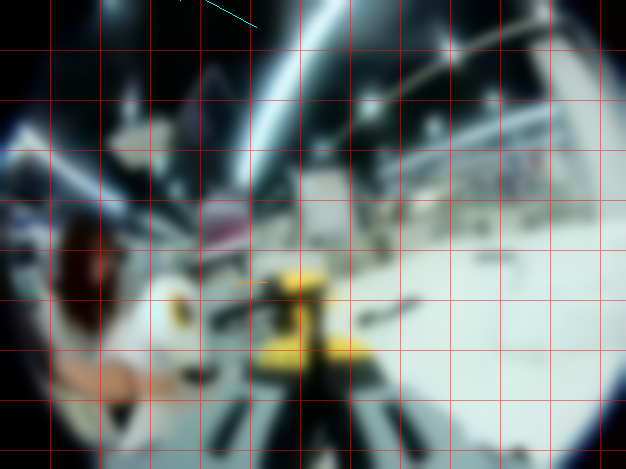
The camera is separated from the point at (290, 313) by seventeen centimetres.
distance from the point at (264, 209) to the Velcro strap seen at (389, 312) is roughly five hundred twenty-two centimetres
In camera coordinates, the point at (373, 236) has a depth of three hundred sixty-six centimetres.
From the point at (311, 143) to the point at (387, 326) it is four hundred twelve centimetres.
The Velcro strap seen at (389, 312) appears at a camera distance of thirty-four centimetres.
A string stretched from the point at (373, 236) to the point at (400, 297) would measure three hundred thirty-three centimetres.
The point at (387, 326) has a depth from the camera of twenty-nine centimetres.
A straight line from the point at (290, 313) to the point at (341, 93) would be three hundred twenty-seven centimetres long.
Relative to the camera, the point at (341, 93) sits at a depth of two hundred fifty-seven centimetres.
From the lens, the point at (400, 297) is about forty centimetres away.
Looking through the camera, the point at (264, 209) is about five hundred twenty-one centimetres away.
